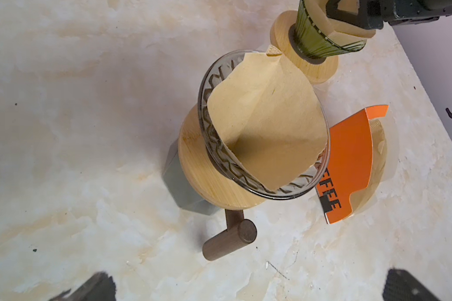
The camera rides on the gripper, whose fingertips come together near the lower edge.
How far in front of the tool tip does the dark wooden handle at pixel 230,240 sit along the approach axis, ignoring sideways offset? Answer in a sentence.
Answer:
Moving straight along its axis, the tool tip reaches the level of the dark wooden handle at pixel 230,240 after 12.5 cm.
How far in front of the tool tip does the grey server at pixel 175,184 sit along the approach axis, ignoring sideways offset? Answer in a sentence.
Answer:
Moving straight along its axis, the tool tip reaches the level of the grey server at pixel 175,184 after 20.4 cm.
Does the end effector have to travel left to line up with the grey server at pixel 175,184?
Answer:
yes
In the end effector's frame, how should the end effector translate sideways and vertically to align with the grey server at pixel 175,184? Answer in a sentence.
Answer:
To center the grey server at pixel 175,184 on the tool axis, the gripper moves 7.8 cm to the left and 11.5 cm down.
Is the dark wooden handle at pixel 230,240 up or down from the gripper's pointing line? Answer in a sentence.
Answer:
To aim directly at the dark wooden handle at pixel 230,240, the end effector must shift, in its own frame, down.
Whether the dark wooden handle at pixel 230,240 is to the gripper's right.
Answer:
no
